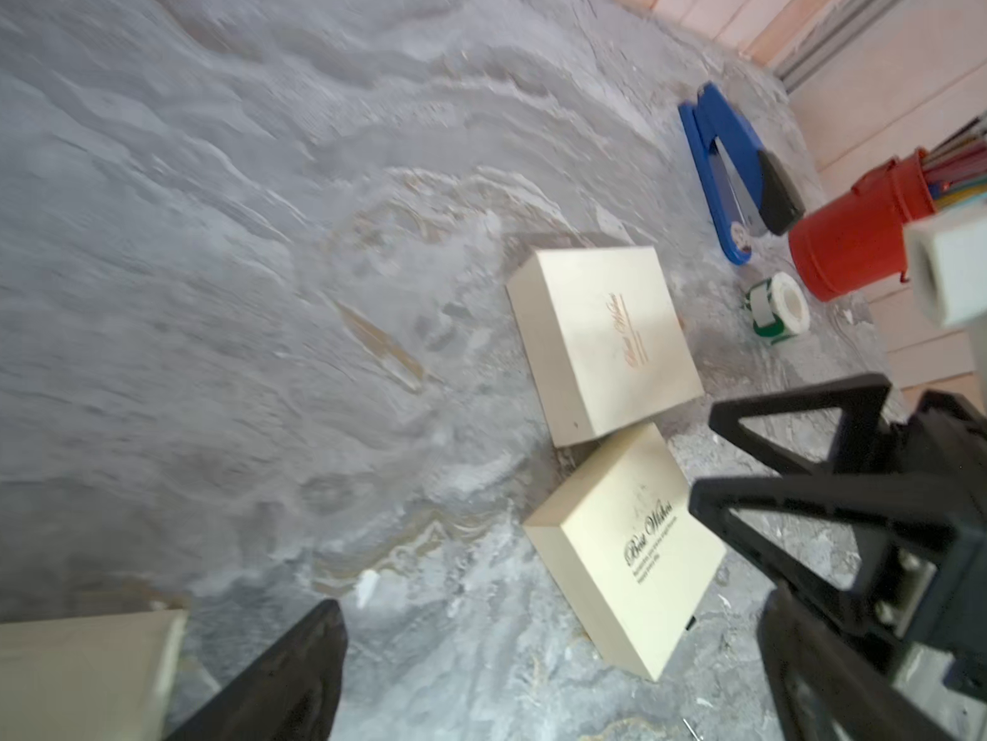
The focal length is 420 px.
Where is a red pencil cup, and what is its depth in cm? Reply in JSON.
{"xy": [848, 241], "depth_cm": 39.6}
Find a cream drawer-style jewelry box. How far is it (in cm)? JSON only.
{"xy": [602, 335], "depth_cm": 21.7}
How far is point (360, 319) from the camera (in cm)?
18.9
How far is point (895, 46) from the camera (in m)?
0.512
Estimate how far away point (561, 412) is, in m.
0.216
